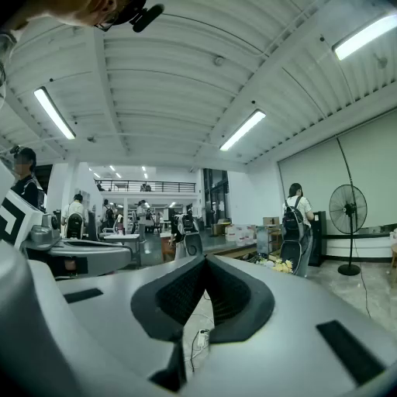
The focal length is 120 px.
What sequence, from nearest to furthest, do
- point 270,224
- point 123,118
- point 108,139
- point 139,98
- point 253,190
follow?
point 139,98
point 123,118
point 108,139
point 270,224
point 253,190

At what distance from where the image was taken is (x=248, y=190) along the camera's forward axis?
12.795 feet

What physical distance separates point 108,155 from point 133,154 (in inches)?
26.33

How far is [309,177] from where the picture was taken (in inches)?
81.48

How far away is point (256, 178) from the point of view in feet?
11.638

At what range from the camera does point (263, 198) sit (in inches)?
128.35

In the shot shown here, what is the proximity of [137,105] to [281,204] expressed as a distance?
3.777m

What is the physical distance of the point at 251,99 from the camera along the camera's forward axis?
1.363m

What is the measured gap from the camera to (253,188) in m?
3.681

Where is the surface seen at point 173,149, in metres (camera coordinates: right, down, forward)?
(-0.629, -1.248, 2.827)

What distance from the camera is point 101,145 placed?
87.13 inches

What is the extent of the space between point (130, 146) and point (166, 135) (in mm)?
977

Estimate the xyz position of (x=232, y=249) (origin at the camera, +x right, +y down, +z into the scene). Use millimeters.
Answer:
(912, 1365, 2909)

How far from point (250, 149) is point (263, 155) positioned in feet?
1.997

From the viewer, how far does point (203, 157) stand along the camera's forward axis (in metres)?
3.287

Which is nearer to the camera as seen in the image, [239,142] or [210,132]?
[210,132]

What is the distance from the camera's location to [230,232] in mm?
3573

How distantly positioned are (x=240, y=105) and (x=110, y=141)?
2733mm

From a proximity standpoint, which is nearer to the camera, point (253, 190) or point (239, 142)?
point (239, 142)

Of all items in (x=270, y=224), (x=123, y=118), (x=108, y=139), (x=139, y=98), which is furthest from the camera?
(x=270, y=224)

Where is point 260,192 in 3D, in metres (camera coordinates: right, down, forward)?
(1.956, -0.182, 3.384)

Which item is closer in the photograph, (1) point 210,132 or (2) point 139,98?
(2) point 139,98

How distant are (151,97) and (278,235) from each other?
3.381 meters
